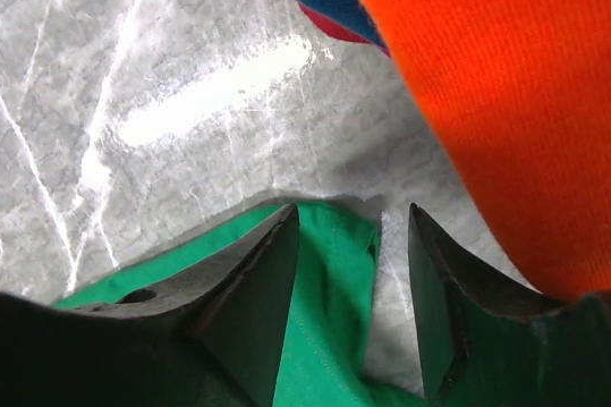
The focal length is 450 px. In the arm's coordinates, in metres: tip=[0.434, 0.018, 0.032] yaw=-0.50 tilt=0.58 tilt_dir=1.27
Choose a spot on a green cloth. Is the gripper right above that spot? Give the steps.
Green cloth: at (324, 397)
Where the gripper would land: (360, 194)
Gap right in the picture ≈ -0.018 m
Gap up in the picture ≈ -0.099 m
Picture right, in the arm's axes = (cos(yaw), sin(yaw)) = (cos(-0.50), sin(-0.50)) = (0.878, -0.479)
Picture up, in the arm's axes = (-sin(yaw), cos(yaw)) = (0.479, 0.878)
Move = gap right · picture right + gap up · picture up = -0.018 · (0.878, -0.479) + (-0.099) · (0.479, 0.878) = (-0.063, -0.078) m
New position = tip + move = (0.434, 0.018) + (-0.063, -0.078) = (0.371, -0.060) m
Distance to move = √((-0.063)² + (-0.078)²) = 0.100 m
Lined up (within 0.02 m)? 0.100 ≥ 0.02, so no
